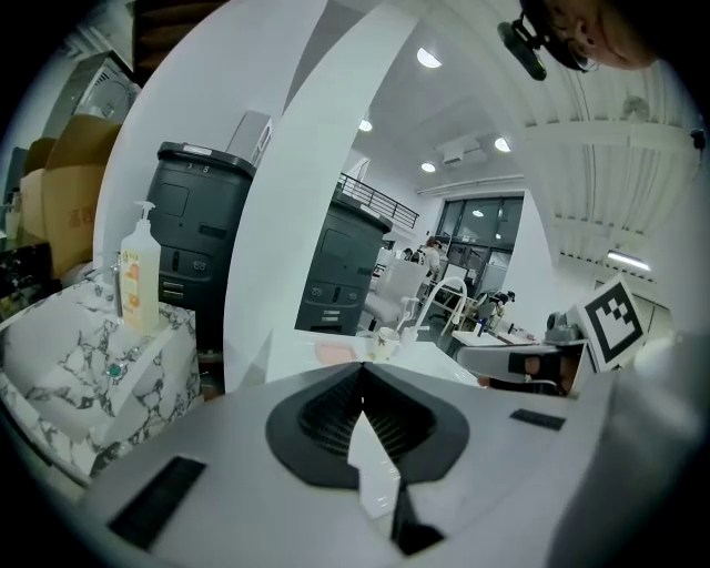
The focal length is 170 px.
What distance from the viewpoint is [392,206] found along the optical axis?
6.272 meters

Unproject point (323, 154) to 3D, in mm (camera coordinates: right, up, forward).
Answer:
(-91, 343, 382)

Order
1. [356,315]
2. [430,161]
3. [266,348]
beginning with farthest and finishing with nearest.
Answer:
[430,161]
[356,315]
[266,348]

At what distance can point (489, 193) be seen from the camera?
4202mm

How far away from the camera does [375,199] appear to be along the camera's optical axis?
5921mm

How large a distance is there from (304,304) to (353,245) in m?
0.384

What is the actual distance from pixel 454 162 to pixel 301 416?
6422mm

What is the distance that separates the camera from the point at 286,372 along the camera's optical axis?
340 millimetres

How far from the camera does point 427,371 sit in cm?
54.5

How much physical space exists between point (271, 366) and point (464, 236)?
22.445ft

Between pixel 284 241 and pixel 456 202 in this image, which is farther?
pixel 456 202

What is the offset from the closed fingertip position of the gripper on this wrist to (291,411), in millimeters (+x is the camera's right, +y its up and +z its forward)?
(-34, 1, -55)

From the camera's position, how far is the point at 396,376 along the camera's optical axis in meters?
0.085

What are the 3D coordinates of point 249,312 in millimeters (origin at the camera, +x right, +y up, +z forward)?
(-308, -87, 425)

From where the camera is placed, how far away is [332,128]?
36.5 cm

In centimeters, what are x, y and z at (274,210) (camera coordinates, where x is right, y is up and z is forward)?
(-21.0, 18.2, 38.1)

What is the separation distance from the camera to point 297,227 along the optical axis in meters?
0.417

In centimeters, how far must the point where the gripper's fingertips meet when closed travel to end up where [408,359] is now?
56.1

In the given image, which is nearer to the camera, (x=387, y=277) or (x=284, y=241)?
(x=284, y=241)

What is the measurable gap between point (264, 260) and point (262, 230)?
7.8 centimetres

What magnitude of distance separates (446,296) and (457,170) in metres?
5.011

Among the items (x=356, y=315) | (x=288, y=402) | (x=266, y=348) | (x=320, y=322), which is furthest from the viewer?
(x=356, y=315)

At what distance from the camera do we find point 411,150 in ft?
15.360

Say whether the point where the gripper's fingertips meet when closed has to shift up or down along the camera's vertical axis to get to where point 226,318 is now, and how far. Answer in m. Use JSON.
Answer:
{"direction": "down", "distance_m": 0.054}

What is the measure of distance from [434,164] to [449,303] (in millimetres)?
5056

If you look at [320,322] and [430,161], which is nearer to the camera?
[320,322]

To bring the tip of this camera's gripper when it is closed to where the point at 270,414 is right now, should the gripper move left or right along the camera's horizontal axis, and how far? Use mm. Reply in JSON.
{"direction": "left", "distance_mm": 42}
